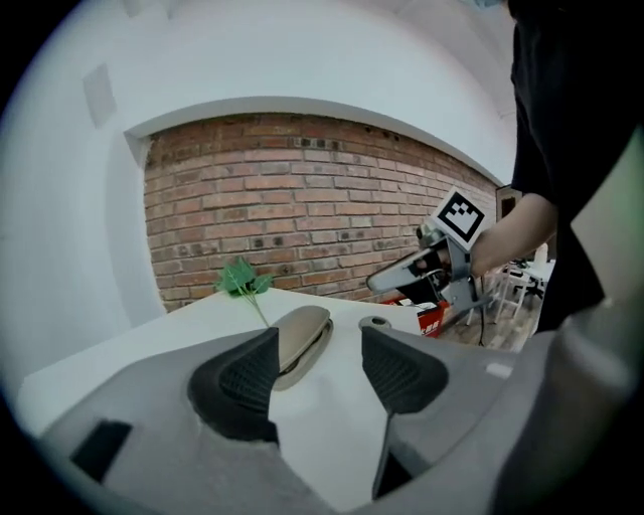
Is the point at (265, 365) farther from the camera than the point at (336, 222), or is it the other way around?
Answer: point at (336, 222)
Is the point at (284, 132) farther from the camera than the point at (438, 246), or is it the other way around?
Answer: point at (284, 132)
Find the distance between the point at (377, 198) and the camera. Answer in centimeters. Just the number.
Answer: 69.4
What depth does the camera see the point at (326, 246) at? Answer in centimeters. Just the number.
Answer: 65.8
Check whether the distance from the camera to the point at (379, 184) is below 40 cm. Answer yes or no.
Answer: no
Measure the straight-line distance from the point at (379, 184) to the point at (438, 246). Answer in centimeters. Just the number.
Answer: 63.2
